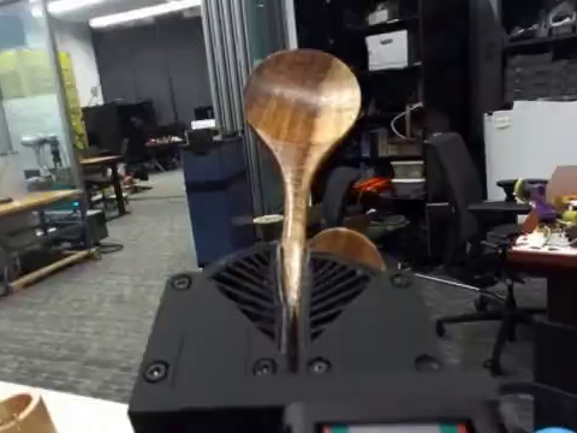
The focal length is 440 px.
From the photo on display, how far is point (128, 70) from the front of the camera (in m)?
5.817

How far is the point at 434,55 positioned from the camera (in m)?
3.432

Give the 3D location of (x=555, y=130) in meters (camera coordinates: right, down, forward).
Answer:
(1.858, -0.599, 3.047)

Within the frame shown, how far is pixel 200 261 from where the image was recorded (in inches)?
145.74

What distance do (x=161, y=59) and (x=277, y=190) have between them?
2.681 metres

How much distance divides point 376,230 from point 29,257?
3.040 meters

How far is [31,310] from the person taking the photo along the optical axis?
3.283 metres

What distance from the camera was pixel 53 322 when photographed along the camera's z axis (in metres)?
3.040

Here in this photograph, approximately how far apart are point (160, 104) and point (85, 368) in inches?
163.73

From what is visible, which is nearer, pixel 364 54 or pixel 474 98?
pixel 474 98

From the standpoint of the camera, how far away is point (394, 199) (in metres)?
3.841

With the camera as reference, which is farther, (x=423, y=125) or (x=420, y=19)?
(x=423, y=125)

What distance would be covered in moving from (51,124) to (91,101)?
166.2cm

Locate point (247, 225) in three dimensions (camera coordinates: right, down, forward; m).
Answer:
(-0.382, 0.082, 4.038)

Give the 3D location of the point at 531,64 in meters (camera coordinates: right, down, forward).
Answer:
(1.822, -1.142, 3.277)

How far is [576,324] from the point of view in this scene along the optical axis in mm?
1297

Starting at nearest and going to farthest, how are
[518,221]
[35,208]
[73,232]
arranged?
[518,221], [35,208], [73,232]

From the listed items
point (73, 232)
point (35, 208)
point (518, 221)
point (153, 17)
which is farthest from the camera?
point (153, 17)

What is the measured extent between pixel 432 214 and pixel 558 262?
1871 mm

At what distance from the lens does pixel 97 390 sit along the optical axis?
7.338 ft

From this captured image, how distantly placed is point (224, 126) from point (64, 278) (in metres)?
1.980

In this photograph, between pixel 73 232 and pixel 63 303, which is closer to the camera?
pixel 63 303

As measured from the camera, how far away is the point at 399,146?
3848mm
